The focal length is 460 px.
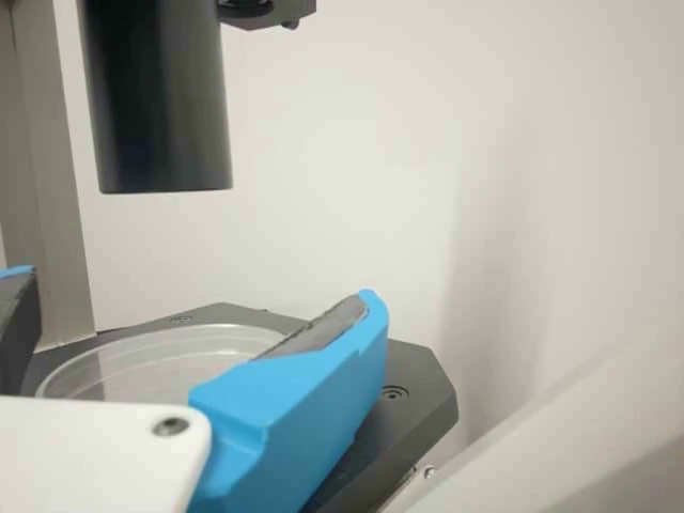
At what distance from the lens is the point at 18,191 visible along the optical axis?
0.771ft

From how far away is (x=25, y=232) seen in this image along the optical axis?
23.8cm

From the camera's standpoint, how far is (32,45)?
0.237 m

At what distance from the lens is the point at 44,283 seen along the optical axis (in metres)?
0.245

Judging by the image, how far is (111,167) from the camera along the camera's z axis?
0.512ft

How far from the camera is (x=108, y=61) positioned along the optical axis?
0.488ft
